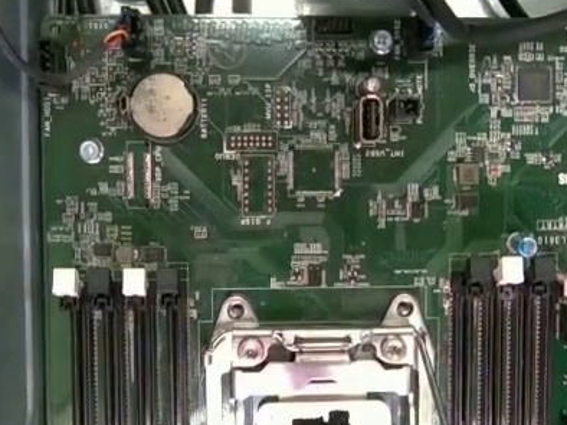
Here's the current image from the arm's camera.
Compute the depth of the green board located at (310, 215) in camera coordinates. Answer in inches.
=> Maybe 7.4 in.
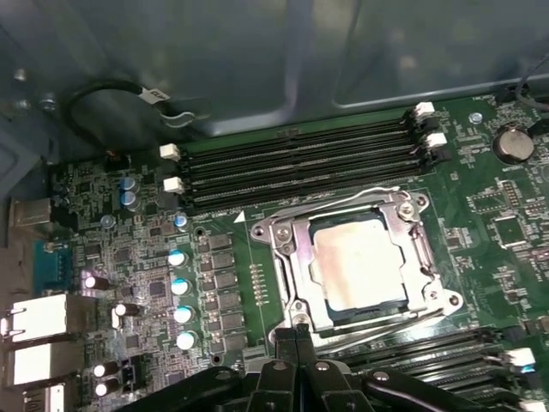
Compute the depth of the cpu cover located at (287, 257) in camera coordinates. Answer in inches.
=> Maybe 7.1 in.
